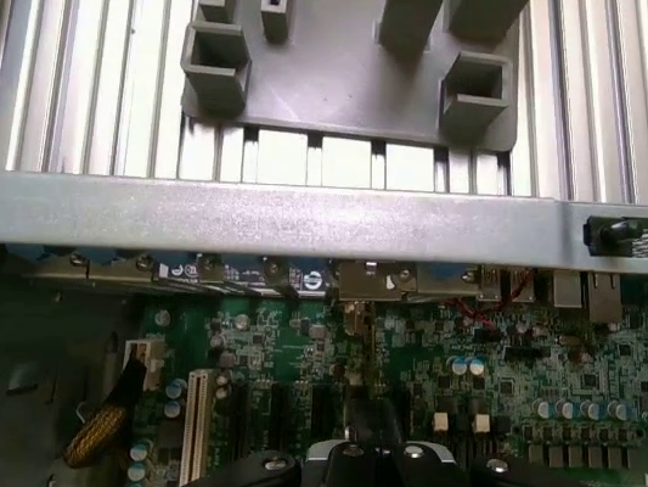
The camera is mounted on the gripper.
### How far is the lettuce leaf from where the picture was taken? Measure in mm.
Lettuce leaf not found.

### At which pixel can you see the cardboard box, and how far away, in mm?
No cardboard box visible.

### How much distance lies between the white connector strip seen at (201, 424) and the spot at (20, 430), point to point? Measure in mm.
Around 88mm.

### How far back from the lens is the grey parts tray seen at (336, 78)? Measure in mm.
Around 297mm.

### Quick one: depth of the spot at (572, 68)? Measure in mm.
Around 309mm.

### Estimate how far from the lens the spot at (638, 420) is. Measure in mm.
Around 251mm.

